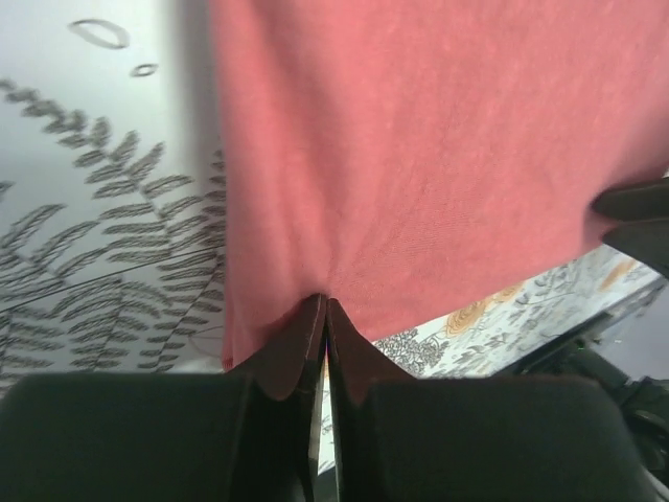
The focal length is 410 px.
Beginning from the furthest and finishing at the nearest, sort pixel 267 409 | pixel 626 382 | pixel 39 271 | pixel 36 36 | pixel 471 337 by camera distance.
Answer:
pixel 626 382 > pixel 471 337 > pixel 39 271 > pixel 36 36 > pixel 267 409

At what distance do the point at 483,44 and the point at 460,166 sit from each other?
41 millimetres

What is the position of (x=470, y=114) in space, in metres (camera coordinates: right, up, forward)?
(0.049, 0.048, 0.138)

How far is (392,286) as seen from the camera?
0.545ft

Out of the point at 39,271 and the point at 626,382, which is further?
the point at 626,382

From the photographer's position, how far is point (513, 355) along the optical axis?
0.361 metres

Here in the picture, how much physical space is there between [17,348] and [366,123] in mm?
106

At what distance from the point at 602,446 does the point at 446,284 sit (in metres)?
0.163

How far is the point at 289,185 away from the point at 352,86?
31 mm

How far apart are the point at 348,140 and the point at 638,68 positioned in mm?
150

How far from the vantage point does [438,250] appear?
0.169 metres

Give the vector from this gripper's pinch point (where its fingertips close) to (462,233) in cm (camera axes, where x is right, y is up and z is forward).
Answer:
(5.9, 2.7, 2.3)

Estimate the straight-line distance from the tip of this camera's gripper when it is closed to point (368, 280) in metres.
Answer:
0.020

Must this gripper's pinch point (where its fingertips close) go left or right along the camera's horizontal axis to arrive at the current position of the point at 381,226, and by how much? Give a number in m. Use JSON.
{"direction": "right", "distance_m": 0.020}

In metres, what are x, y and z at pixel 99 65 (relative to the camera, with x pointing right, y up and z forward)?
(-0.042, 0.035, 0.076)

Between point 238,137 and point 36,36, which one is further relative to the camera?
point 238,137

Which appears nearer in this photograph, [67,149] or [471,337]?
[67,149]

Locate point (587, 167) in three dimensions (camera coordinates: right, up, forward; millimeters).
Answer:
(131, 43, 203)

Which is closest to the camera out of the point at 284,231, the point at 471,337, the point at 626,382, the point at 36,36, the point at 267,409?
the point at 267,409

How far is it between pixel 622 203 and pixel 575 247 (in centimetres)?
3.5

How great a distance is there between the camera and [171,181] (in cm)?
9.6

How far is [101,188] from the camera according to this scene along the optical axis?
0.089m

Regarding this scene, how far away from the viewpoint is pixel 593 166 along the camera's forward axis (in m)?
0.205

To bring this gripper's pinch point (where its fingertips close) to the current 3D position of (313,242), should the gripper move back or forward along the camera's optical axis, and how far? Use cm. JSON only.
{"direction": "back", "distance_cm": 2.3}

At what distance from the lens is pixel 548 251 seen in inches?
8.98

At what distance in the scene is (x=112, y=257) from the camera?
0.099 m

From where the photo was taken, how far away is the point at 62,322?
0.101m
